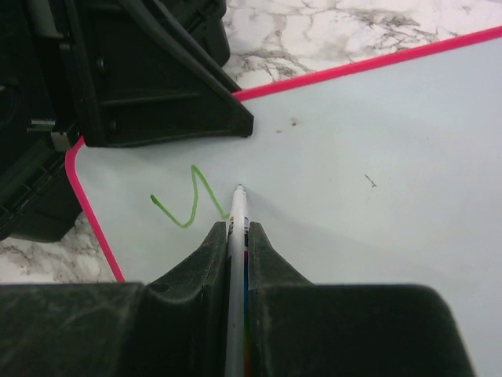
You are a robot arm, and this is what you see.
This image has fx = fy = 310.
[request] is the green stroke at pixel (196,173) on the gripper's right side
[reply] No
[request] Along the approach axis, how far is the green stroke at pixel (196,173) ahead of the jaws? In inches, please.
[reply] That'd be 1.9 inches.
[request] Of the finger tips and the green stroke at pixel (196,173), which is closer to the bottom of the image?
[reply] The finger tips are nearer the bottom of the image than the green stroke at pixel (196,173).
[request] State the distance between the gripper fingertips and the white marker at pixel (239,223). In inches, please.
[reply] Distance is 0.2 inches.
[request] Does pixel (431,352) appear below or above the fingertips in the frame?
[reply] Pixel (431,352) appears below the fingertips in the frame.
